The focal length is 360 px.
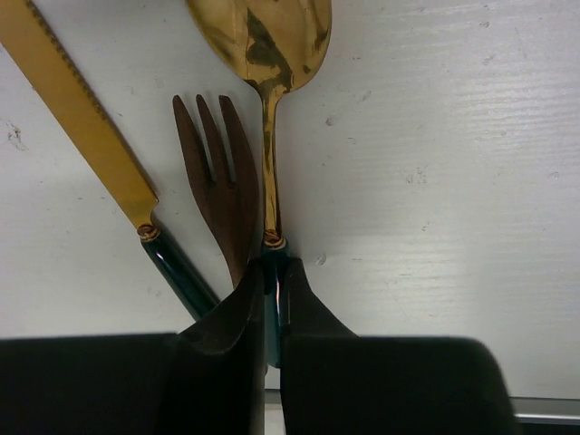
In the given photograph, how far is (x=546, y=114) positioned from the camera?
0.100 metres

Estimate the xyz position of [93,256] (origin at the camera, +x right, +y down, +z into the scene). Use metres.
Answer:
(-0.090, 0.017, 0.162)

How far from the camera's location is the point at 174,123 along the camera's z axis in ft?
0.378

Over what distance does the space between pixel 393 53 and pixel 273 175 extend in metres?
0.050

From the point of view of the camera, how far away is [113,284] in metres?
0.173

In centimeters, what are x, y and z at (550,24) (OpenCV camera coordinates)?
(6.3, -4.8, 8.7)

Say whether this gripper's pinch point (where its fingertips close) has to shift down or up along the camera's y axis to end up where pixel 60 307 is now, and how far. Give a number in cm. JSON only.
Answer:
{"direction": "down", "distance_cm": 2.8}

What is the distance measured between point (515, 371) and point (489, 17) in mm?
173

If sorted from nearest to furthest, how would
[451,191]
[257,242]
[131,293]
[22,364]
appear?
[22,364] → [451,191] → [257,242] → [131,293]

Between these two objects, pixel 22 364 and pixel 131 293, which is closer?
pixel 22 364

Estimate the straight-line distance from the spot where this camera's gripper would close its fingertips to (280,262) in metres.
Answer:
0.015

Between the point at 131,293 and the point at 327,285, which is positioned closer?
the point at 327,285

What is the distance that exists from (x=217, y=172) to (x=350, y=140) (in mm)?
45

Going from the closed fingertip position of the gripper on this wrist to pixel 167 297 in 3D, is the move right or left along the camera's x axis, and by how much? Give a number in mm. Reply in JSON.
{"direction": "left", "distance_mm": 56}

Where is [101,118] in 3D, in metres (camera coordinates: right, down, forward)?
(-0.061, -0.033, 0.114)

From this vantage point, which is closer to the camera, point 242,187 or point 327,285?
point 242,187

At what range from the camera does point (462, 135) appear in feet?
0.350

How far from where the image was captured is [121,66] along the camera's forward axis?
0.345ft

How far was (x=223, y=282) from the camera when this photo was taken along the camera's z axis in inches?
6.38

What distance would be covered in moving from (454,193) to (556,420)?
7.29 inches

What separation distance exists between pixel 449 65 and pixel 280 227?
74mm

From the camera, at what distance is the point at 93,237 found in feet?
0.504

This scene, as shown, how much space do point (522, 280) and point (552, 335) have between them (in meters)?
0.044

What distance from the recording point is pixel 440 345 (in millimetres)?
33

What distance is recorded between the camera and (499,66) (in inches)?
3.70

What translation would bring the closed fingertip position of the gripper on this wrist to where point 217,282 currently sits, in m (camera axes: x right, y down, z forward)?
(-0.029, 0.009, 0.013)

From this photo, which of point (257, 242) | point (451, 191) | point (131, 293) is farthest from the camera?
point (131, 293)
